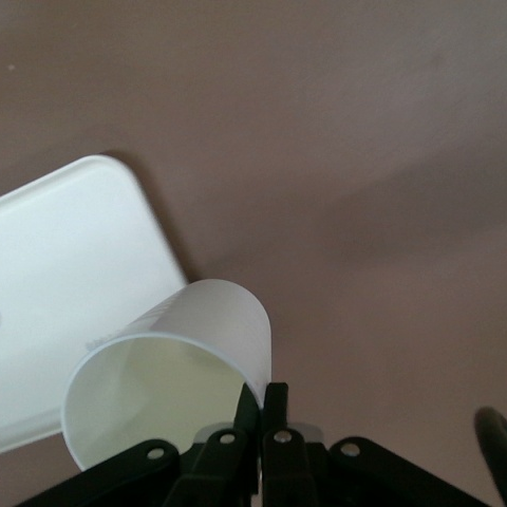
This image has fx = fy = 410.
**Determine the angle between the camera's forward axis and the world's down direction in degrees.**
17

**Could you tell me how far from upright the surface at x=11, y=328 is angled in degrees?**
89

